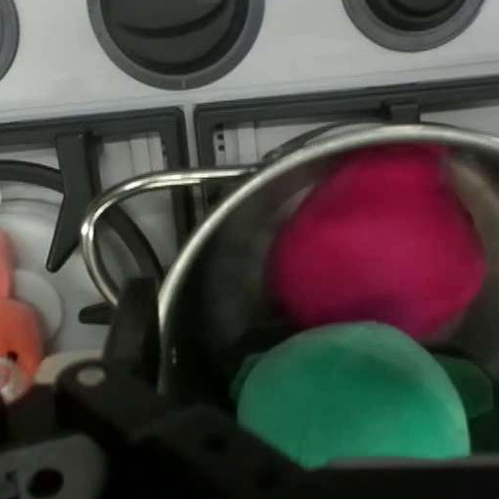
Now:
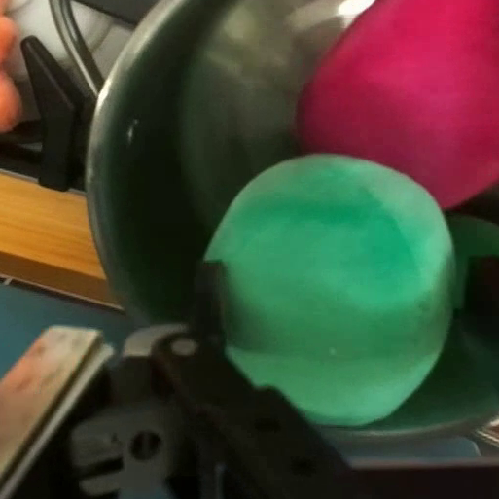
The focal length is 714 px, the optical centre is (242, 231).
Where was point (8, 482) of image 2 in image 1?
on the gripper
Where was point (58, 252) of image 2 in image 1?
out of view
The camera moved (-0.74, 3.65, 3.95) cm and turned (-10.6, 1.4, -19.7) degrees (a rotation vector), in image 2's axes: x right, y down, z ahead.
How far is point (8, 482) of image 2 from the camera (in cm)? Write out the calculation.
Same point in image 1: it moves with the camera, so can't triangulate
Estimated depth ≈ 8.8 cm
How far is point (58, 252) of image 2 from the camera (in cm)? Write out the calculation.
Same point in image 1: out of view, so can't triangulate
Estimated depth ≈ 29.2 cm
